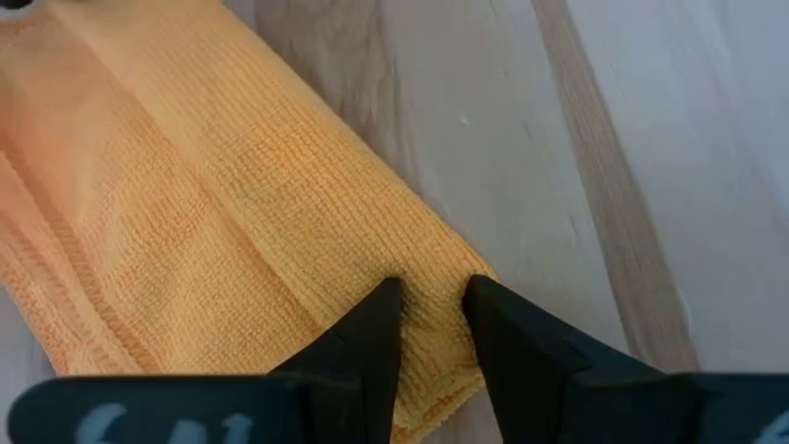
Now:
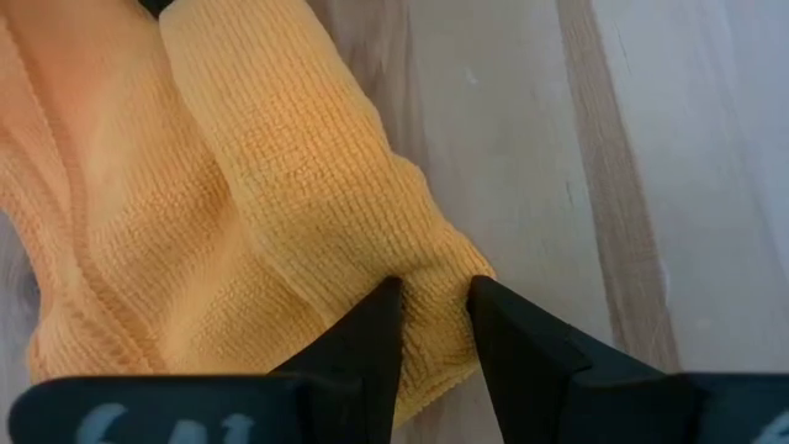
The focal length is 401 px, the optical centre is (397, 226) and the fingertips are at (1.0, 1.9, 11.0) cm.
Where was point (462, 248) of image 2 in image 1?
[460, 249]
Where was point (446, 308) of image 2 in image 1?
[451, 314]
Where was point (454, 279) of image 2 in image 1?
[454, 282]
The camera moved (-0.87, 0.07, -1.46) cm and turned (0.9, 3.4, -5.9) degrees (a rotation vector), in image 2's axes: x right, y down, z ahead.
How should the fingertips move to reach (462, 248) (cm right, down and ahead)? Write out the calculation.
Match in image 1: (460, 249)
Lens distortion: small
Corrected for the turn = (460, 249) rotated by (-0.9, -3.4, 5.9) degrees = (433, 260)
Disparity in x = 433 - 462 = -29 px
Pixels from centre = 433 - 397 = 36 px
Depth = (focal length * move right - pixels from centre * move ahead) / disparity = (401 * (-0.87) - 36 * (-1.46)) / (-29) = (-348.87 - (-52.56)) / (-29) = -296.31 / (-29) = 10.2 cm
Right of the camera = (x - centre x) * depth / focal length = (462 - 397) * 10.2 / 401 = 1.7 cm
Down from the camera = (y - centre y) * depth / focal length = (248 - 226) * 10.2 / 401 = 0.6 cm
Offset = (right, down, depth) - fingertips = (1.7, 0.6, 10.2) - (1.0, 1.9, 11.0) = (0.7, -1.3, -0.8) cm
Would closing now pinch that exact spot? maybe
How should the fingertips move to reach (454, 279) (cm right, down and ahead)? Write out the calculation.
Match in image 1: (454, 282)
Lens distortion: small
Corrected for the turn = (454, 282) rotated by (-0.9, -3.4, 5.9) degrees = (424, 292)
Disparity in x = 424 - 454 = -30 px
Pixels from centre = 424 - 397 = 27 px
Depth = (focal length * move right - pixels from centre * move ahead) / disparity = (401 * (-0.87) - 27 * (-1.46)) / (-30) = (-348.87 - (-39.42)) / (-30) = -309.45 / (-30) = 10.3 cm
Right of the camera = (x - centre x) * depth / focal length = (454 - 397) * 10.3 / 401 = 1.5 cm
Down from the camera = (y - centre y) * depth / focal length = (279 - 226) * 10.3 / 401 = 1.4 cm
Offset = (right, down, depth) - fingertips = (1.5, 1.4, 10.3) - (1.0, 1.9, 11.0) = (0.5, -0.5, -0.7) cm
Would closing now pinch that exact spot? yes
